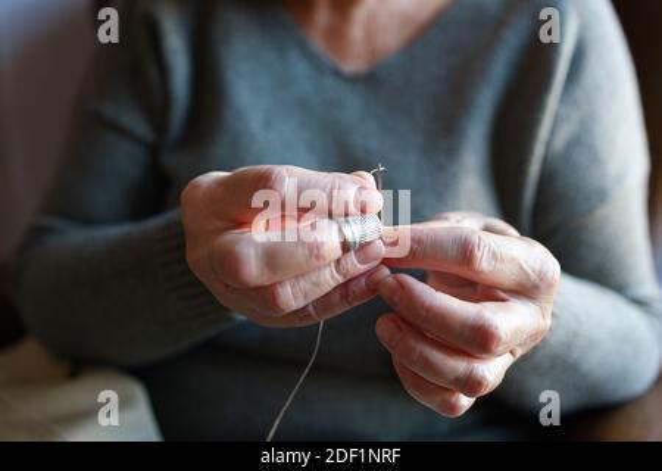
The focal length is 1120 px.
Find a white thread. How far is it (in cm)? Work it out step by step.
Location: (314, 352)
Endpoints: (269, 440), (384, 167)
Size in pixels = √((384 - 269)² + (440 - 167)²) = 296 px
True size ≈ 15.0 cm
Depth = focal length · true size / size in pixels = 1120 · 15.0 / 296 = 56.8 cm
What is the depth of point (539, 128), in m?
0.557
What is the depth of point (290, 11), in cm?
59.7
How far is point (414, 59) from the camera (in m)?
0.577
